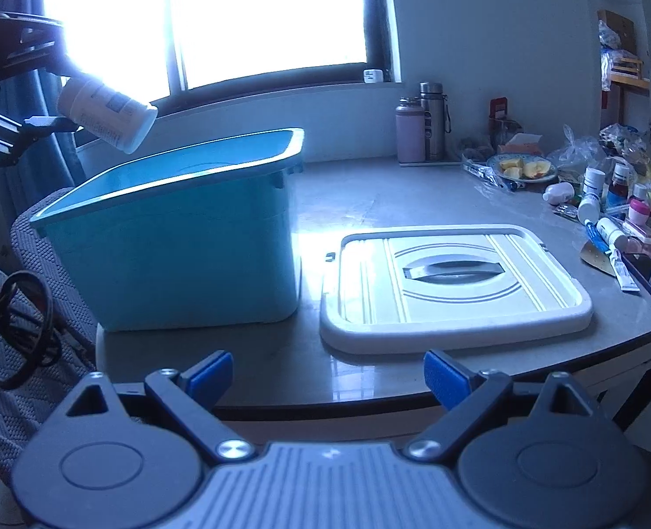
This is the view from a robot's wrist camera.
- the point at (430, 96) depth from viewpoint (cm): 80.9
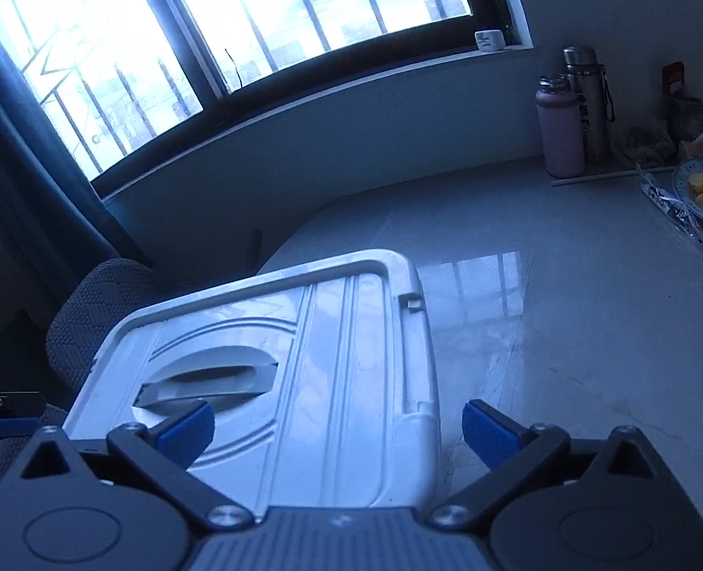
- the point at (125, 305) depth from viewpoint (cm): 82.0
